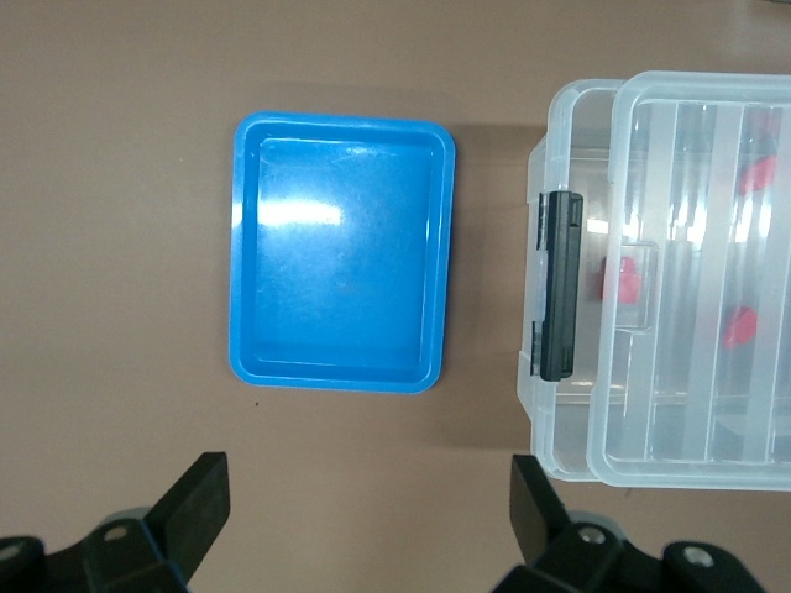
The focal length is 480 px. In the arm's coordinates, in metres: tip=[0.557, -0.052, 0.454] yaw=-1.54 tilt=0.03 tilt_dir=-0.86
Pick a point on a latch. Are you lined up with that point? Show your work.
Latch: at (559, 284)
Spot straight below the gripper: (383, 326)
Gap right in the picture: about 0.166 m
Gap up in the picture: about 0.056 m
Picture right, in the arm's axes = (cos(yaw), sin(yaw)) = (cos(-1.54), sin(-1.54)) = (0.031, -1.000)
Picture up, in the arm's axes = (-sin(yaw), cos(yaw)) = (1.000, 0.031)
Move = gap right * picture right + gap up * picture up = 0.166 * (0.031, -1.000) + 0.056 * (1.000, 0.031) = (0.061, -0.164) m
New position = tip + move = (0.557, -0.052) + (0.061, -0.164) = (0.618, -0.216) m
Length of the move = sqrt(0.061^2 + (-0.164)^2) = 0.175 m
Lined up (within 0.02 m)? 0.175 >= 0.02, so no
